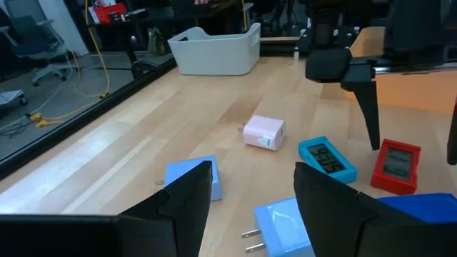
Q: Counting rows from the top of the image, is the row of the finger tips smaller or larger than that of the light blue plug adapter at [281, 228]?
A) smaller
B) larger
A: A
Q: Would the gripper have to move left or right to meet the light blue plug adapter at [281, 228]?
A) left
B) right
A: B
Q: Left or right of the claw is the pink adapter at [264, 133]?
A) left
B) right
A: B
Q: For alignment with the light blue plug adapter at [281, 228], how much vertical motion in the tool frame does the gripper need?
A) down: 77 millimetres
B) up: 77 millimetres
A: A
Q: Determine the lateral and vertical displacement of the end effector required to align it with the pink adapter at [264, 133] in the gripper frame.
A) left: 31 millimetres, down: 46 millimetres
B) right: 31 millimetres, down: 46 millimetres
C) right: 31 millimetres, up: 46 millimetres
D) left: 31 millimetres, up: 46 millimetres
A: B
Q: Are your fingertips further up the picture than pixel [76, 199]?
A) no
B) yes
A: B
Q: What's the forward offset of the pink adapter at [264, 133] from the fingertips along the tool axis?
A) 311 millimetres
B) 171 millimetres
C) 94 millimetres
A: B
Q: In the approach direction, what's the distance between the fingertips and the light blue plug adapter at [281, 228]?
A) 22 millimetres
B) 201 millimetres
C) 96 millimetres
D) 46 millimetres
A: D
